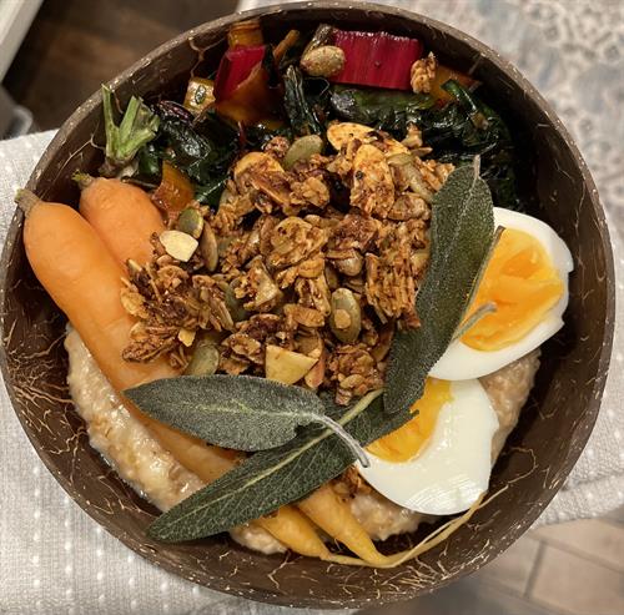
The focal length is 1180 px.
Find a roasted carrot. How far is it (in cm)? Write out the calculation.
Location: (110, 331)
Edge pixels: (18, 196), (302, 553)
Span in the image = √((302 − 18)² + (553 − 196)²) = 456 px
Physical span ≈ 11.7 cm
Distance from the camera = focal length × physical span ÷ span in the image = 1180 × 11.7 ÷ 456 = 30.3 cm
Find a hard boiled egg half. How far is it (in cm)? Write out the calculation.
Location: (512, 300)
Edge pixels: (472, 377), (549, 227)
Span in the image = √((549 − 472)² + (377 − 227)²) = 169 px
Physical span ≈ 4.4 cm
Distance from the camera = focal length × physical span ÷ span in the image = 1180 × 4.4 ÷ 169 = 30.7 cm
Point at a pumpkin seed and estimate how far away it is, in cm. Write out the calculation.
Location: (346, 316)
Edge pixels: (342, 288), (348, 343)
Span in the image = √((348 − 342)² + (343 − 288)²) = 55 px
Physical span ≈ 1.3 cm
Distance from the camera = focal length × physical span ÷ span in the image = 1180 × 1.3 ÷ 55 = 27.9 cm
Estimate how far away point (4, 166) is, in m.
0.35
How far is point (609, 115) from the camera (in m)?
0.41
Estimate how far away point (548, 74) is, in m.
0.41
